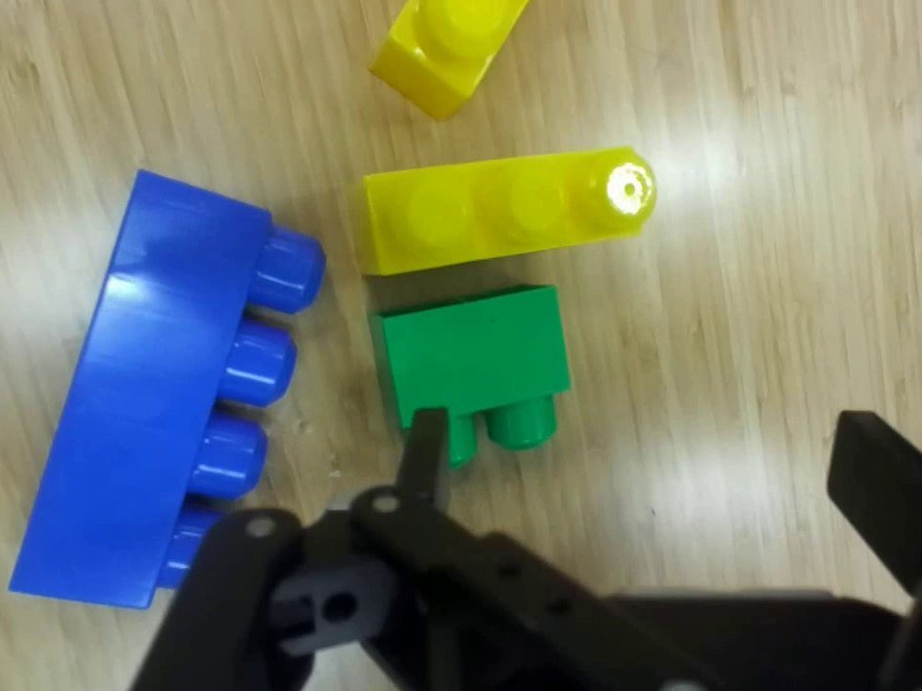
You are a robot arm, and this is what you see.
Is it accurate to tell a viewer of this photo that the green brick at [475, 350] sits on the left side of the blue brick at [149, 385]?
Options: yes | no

no

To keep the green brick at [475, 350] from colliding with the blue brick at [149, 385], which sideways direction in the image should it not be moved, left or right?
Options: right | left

left

